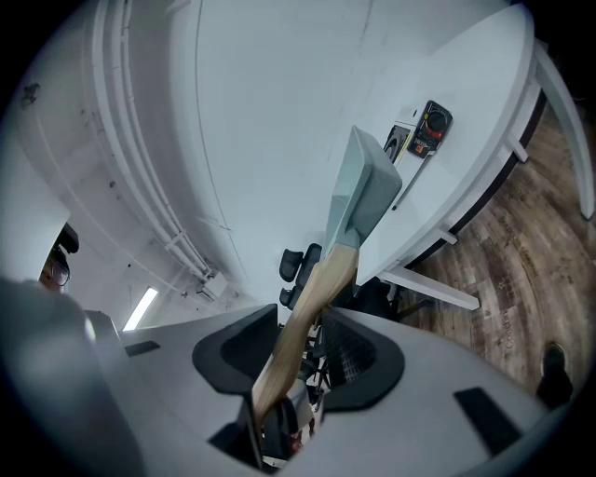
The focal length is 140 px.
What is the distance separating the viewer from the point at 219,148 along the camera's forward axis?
3.250ft

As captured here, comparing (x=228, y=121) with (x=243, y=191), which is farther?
(x=243, y=191)

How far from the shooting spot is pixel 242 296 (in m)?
5.42

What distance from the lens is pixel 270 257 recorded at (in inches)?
81.58

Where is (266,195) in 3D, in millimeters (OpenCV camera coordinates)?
(-289, -387, 1207)

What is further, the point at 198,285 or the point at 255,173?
the point at 198,285

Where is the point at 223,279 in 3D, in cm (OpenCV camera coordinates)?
(-220.3, 119.2, 374.4)

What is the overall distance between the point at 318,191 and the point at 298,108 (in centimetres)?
56.0

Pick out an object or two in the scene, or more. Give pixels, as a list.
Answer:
- pan (364, 186)

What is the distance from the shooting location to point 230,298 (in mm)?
5158

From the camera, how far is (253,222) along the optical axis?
5.188 feet

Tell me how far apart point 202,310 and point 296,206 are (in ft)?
16.40

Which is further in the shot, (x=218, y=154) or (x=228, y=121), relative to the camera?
(x=218, y=154)

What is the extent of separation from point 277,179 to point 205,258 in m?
3.49

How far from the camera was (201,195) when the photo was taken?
61.55 inches

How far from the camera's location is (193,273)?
2.78m

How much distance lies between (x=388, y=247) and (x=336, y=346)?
39.6cm

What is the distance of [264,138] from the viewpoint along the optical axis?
83.0cm
